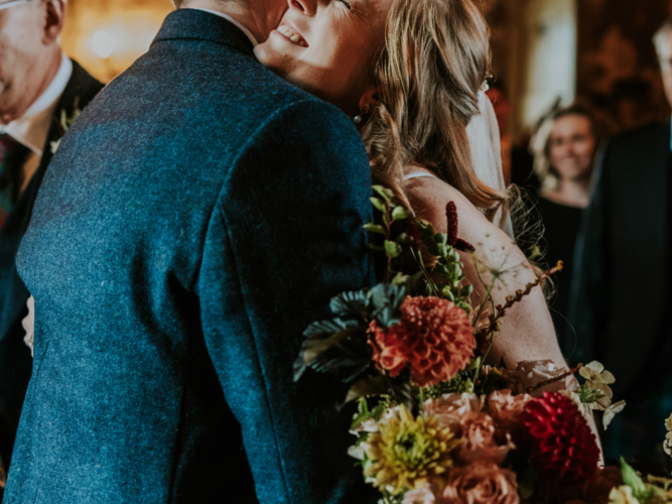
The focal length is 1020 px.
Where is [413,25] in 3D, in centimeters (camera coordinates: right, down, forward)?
(12, -35, 156)

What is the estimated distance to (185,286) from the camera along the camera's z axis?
45.5 inches

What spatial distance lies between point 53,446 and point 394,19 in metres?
0.78

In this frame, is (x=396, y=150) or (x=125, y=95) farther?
(x=396, y=150)

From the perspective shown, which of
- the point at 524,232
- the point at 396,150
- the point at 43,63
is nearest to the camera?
the point at 396,150

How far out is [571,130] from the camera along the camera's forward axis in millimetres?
4506

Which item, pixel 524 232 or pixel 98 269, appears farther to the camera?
pixel 524 232

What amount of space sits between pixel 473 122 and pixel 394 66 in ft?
0.77

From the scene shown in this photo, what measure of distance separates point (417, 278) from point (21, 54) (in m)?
1.48

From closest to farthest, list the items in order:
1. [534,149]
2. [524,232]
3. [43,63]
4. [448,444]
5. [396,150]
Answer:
[448,444] → [396,150] → [524,232] → [43,63] → [534,149]

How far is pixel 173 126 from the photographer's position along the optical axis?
1174 mm

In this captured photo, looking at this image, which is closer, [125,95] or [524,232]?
[125,95]

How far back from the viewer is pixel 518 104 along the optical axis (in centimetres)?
911

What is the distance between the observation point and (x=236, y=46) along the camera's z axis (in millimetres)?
1334

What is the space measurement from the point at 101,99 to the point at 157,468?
18.8 inches

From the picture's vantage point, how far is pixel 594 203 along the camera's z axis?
3754 mm

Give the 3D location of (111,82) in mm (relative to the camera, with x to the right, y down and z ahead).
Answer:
(-299, -227, 1374)

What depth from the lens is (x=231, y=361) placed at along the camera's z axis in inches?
44.5

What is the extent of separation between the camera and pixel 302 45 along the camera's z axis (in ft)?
4.85

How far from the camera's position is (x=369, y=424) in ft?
3.60

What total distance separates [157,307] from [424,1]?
2.25ft

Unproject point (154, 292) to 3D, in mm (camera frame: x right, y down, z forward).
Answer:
(-205, 46, 1175)

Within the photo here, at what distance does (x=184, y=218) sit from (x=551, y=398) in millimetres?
447
